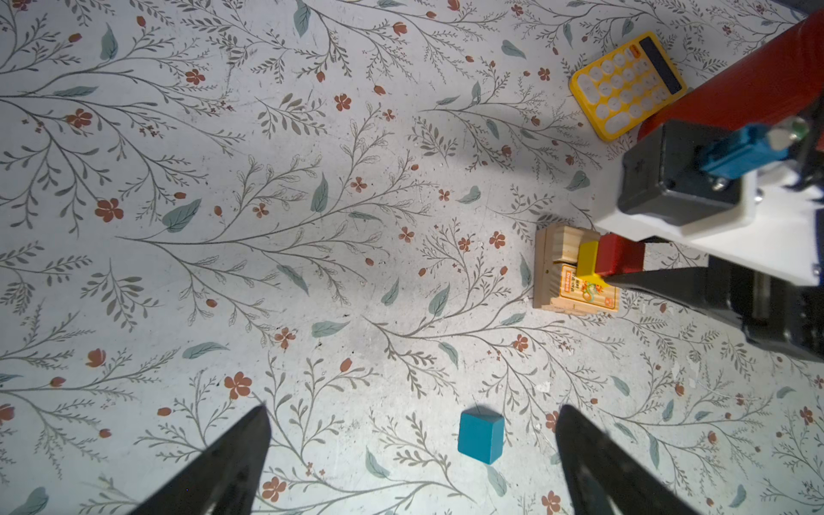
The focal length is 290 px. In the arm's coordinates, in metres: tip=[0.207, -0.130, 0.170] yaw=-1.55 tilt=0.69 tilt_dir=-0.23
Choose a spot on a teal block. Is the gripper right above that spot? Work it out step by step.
Teal block: pixel (482, 428)
Where the gripper would land: (371, 360)
Error right in the image: about 0.092 m
Error up in the image: about -0.052 m
Image right, in the arm's axes = (cos(yaw), sin(yaw)) = (cos(-1.55), sin(-1.55)) = (0.021, -1.000)
Image up, in the arm's axes = (-sin(yaw), cos(yaw)) = (1.000, 0.021)
Move = error right * image right + error up * image up = 0.092 * (0.021, -1.000) + (-0.052) * (1.000, 0.021) = (-0.050, -0.093) m
New position = tip + move = (0.207, -0.130) + (-0.050, -0.093) = (0.157, -0.223) m
Distance to move = sqrt((-0.050)^2 + (-0.093)^2) = 0.106 m
Lined up (within 0.02 m)? 0.106 >= 0.02, so no
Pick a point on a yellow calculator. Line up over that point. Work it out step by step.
Yellow calculator: pixel (631, 83)
Where the gripper would land: (371, 360)
Error right in the image: about 0.297 m
Error up in the image: about 0.288 m
Image right, in the arm's axes = (cos(yaw), sin(yaw)) = (cos(-1.55), sin(-1.55)) = (0.021, -1.000)
Image up, in the arm's axes = (-sin(yaw), cos(yaw)) = (1.000, 0.021)
Move = error right * image right + error up * image up = 0.297 * (0.021, -1.000) + 0.288 * (1.000, 0.021) = (0.294, -0.291) m
New position = tip + move = (0.207, -0.130) + (0.294, -0.291) = (0.501, -0.421) m
Distance to move = sqrt(0.294^2 + (-0.291)^2) = 0.414 m
Lined up already (within 0.02 m)? 0.414 >= 0.02, so no
